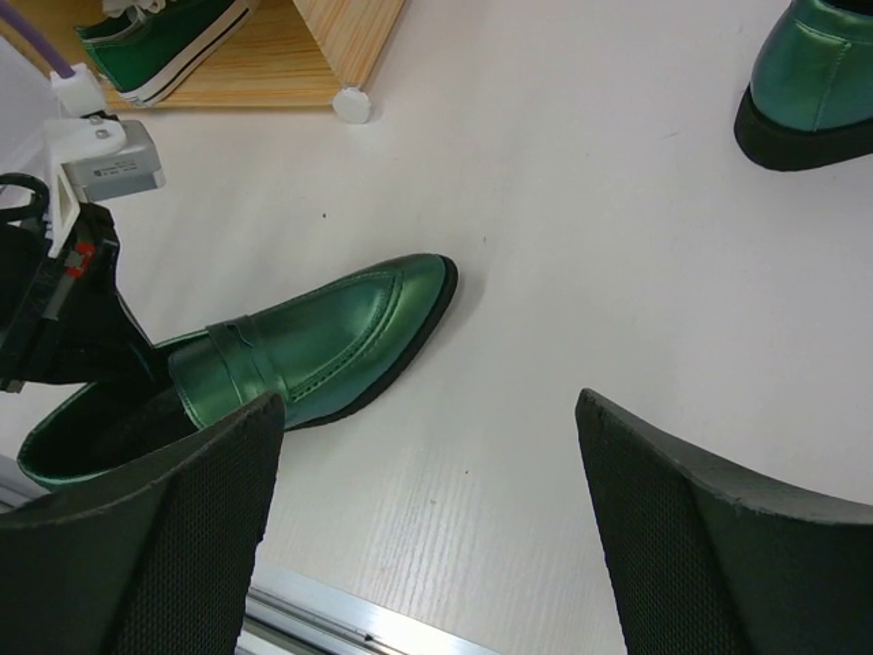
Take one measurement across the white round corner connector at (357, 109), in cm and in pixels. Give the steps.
Actual size ≈ 3.6 cm
Edges: (339, 91), (368, 120)
Size in the image = √((368 − 339)² + (120 − 91)²) = 41 px
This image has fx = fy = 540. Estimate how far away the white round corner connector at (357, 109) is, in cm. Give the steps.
Distance = focal length × actual size ÷ size in the image = 540 × 3.6 ÷ 41 = 47.4 cm
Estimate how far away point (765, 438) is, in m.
0.297
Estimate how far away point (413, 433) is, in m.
0.362
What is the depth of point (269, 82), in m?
0.561
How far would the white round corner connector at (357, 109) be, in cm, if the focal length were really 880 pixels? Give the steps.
Distance = focal length × actual size ÷ size in the image = 880 × 3.6 ÷ 41 = 77.3 cm
